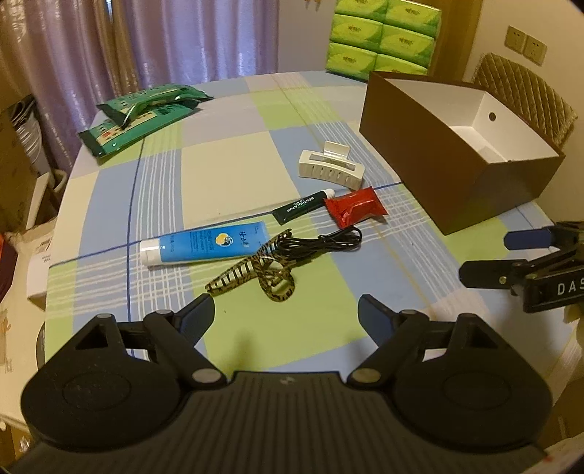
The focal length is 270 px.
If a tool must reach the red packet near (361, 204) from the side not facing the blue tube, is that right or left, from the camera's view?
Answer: Right
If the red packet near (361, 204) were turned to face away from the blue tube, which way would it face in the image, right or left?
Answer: Right
